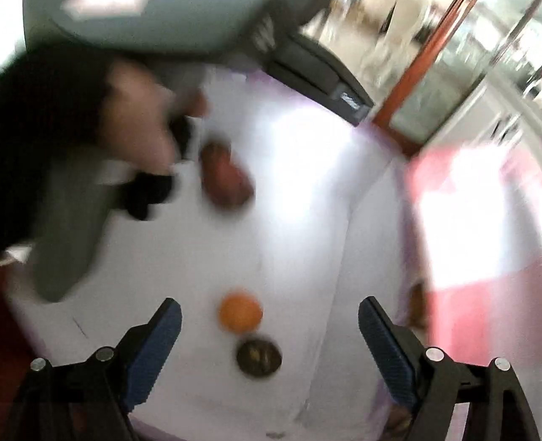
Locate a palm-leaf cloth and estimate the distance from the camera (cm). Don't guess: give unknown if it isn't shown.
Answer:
unknown
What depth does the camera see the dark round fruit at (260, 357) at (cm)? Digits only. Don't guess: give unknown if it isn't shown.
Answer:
22.8
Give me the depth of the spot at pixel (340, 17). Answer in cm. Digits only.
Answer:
242.5
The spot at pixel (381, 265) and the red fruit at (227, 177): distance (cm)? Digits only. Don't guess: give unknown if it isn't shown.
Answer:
18.7
